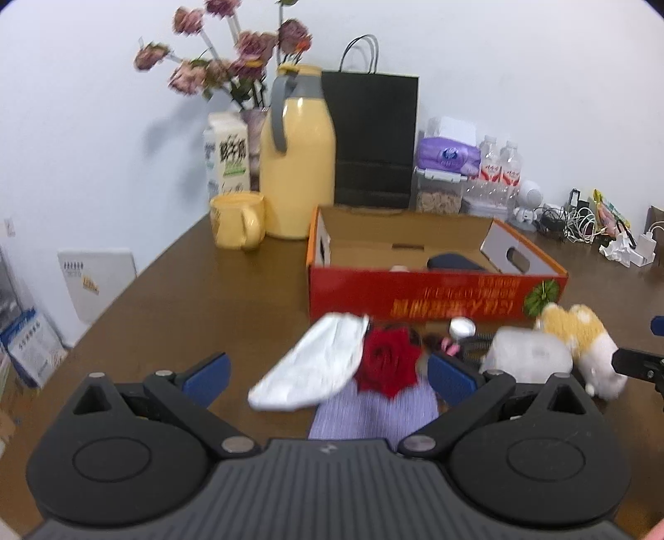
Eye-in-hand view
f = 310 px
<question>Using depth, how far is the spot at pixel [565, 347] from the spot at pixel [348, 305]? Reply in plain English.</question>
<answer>Around 8.4 in, point to point.</answer>
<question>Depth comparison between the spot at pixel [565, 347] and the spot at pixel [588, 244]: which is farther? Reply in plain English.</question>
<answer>The spot at pixel [588, 244] is the more distant one.</answer>
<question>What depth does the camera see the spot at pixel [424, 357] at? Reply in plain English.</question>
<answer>I'd say 11.0 in.</answer>
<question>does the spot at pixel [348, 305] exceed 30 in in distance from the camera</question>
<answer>Nope</answer>
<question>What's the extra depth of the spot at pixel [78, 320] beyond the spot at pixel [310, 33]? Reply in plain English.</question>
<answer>17.1 in, approximately.</answer>
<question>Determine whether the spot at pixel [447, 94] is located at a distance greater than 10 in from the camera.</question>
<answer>Yep</answer>
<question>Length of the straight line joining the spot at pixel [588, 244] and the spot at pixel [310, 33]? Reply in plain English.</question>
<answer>Roughly 36.8 in.</answer>
